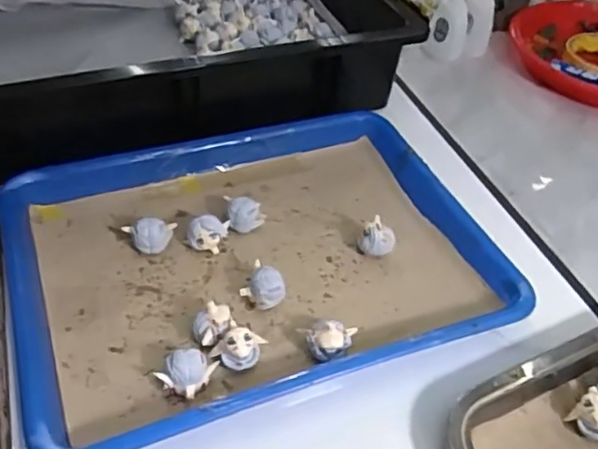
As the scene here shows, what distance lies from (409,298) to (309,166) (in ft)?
0.542

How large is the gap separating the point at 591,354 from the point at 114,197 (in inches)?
14.66

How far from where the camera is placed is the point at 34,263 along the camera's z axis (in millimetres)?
449

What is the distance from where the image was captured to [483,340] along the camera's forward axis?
0.408 metres

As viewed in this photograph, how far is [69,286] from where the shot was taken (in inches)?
16.77

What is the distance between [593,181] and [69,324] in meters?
0.449

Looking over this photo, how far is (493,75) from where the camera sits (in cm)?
67.1

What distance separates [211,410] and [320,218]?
201 mm

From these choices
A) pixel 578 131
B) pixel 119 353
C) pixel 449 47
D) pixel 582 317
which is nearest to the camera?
pixel 119 353

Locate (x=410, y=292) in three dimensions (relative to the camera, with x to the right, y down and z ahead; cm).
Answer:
(8.0, 4.9, 43.8)

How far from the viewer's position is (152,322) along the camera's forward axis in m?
0.408

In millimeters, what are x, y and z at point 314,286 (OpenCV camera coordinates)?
(11, 45, 433)

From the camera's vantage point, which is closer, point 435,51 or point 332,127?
point 332,127

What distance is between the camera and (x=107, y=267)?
443mm

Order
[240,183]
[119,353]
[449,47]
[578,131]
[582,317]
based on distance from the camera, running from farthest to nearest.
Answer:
[449,47] > [578,131] > [240,183] > [582,317] > [119,353]

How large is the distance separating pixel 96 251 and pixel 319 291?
17.1 cm

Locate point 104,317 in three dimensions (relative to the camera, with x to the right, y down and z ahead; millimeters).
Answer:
(-132, 63, 409)

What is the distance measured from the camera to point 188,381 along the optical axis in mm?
356

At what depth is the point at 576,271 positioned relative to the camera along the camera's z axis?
1.542 ft

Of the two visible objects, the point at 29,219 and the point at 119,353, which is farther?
the point at 29,219

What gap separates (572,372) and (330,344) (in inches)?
6.09

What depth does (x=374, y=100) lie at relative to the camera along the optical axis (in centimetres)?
59.6

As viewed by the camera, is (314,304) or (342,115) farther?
(342,115)
